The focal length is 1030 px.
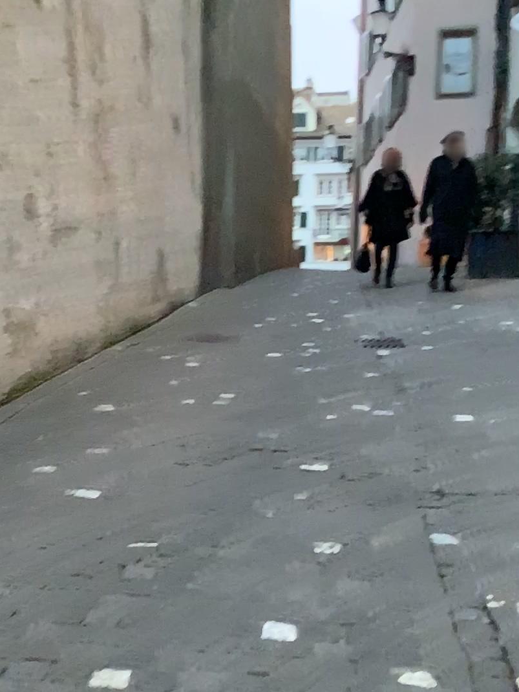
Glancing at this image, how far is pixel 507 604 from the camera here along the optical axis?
116 inches

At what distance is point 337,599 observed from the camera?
295 centimetres

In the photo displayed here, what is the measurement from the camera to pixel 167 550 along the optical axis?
10.7 feet

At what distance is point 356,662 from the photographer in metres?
2.56

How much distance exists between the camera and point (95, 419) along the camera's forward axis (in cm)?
490

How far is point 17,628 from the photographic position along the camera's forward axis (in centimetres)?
266

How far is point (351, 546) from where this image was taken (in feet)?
11.1

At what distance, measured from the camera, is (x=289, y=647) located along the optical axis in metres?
2.62
